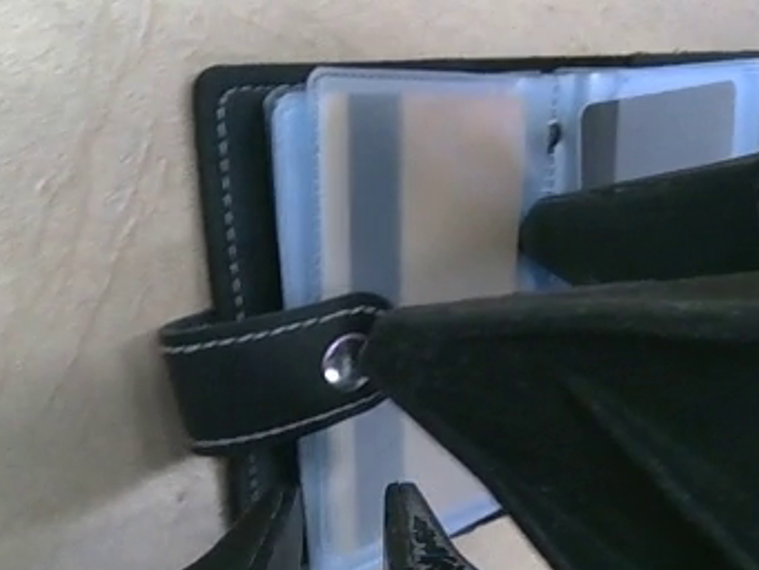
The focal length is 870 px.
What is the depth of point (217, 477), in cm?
16.6
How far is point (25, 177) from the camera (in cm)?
13.3
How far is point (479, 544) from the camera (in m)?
0.211
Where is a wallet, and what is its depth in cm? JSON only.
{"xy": [366, 188], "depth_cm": 15.7}
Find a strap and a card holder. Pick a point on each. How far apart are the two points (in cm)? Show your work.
Strap: pixel (272, 377), depth ~ 14.4 cm
Card holder: pixel (232, 94), depth ~ 14.3 cm
Gap across the image ~ 4.7 cm
Depth gap = 14.4 - 14.3 = 0.1 cm
Straight-line distance = sqrt(gap across the image**2 + depth gap**2) = sqrt(4.7**2 + 0.1**2) = 4.7 cm
